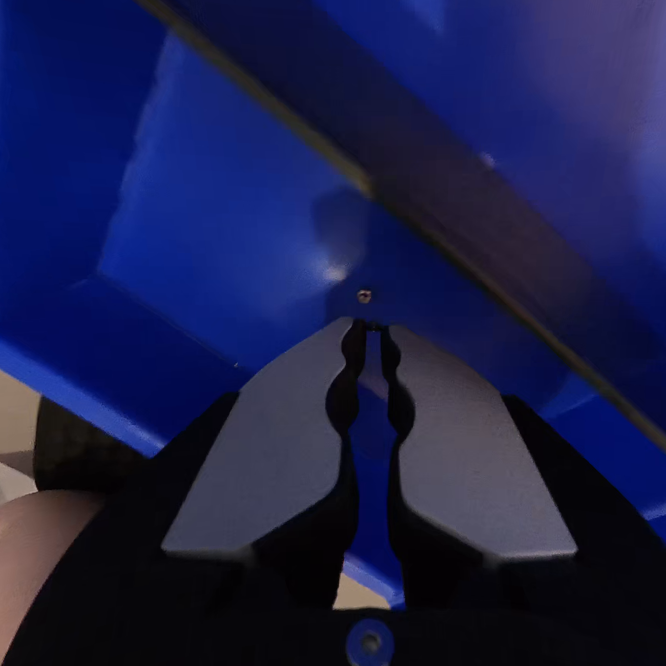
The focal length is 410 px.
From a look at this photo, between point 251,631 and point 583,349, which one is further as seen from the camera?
point 583,349

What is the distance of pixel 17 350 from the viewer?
0.515 feet

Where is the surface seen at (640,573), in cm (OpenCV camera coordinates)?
(4.5, 3.5, 5.3)

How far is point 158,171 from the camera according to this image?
15.5 cm

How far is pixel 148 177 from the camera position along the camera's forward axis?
6.21 inches

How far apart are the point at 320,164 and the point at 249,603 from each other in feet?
0.397

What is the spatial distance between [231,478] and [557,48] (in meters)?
0.124

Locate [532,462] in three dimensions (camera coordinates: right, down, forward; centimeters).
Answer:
(3.8, 2.5, 7.2)

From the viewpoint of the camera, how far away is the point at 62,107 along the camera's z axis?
0.119m

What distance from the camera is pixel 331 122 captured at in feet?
0.342

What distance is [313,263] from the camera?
155 millimetres

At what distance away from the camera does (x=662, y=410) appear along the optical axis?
11.0cm

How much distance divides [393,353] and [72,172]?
11.2 centimetres

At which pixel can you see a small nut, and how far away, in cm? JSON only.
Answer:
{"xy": [363, 295], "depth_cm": 15.5}

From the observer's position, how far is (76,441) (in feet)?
0.792

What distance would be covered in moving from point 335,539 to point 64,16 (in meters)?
0.125
